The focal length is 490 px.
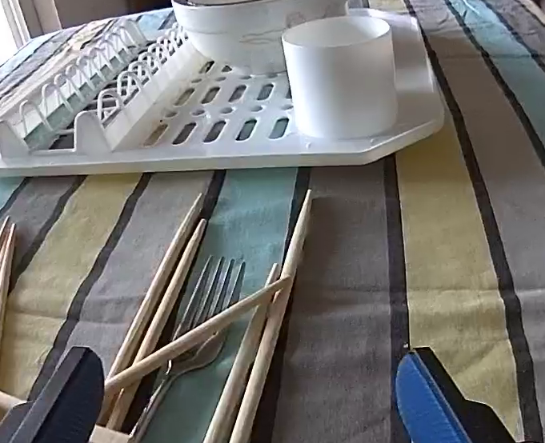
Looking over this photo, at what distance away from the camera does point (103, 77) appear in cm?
45.2

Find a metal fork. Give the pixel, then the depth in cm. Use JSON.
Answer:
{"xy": [213, 352], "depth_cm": 20.2}

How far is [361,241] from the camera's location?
0.24 metres

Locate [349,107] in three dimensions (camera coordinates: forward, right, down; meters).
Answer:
(0.281, 0.045, -0.066)

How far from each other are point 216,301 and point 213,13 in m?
0.23

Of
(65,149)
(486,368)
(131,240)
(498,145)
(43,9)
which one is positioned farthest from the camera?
(43,9)

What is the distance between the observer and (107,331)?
21.7 cm

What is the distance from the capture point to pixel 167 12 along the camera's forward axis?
0.63m

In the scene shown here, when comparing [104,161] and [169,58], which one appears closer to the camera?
[104,161]

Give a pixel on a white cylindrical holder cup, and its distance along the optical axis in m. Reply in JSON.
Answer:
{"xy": [340, 81], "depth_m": 0.272}

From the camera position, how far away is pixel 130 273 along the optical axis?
0.805 feet

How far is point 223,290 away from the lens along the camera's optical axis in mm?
226

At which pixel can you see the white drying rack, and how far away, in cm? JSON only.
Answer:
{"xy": [170, 141], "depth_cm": 33.2}

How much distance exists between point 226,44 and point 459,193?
0.21m

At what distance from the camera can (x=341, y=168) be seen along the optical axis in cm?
29.2

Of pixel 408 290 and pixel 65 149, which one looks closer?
pixel 408 290

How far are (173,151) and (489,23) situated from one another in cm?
38.3

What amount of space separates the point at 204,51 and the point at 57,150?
145 millimetres

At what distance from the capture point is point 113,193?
304 millimetres

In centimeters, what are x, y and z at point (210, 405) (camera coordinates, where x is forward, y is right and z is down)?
(18.1, -2.3, 7.2)
